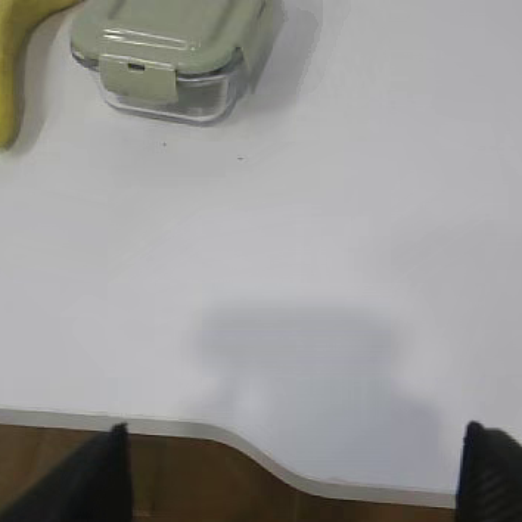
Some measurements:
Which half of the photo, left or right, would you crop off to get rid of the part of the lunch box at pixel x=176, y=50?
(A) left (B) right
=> A
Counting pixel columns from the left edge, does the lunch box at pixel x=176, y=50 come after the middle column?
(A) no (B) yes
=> A
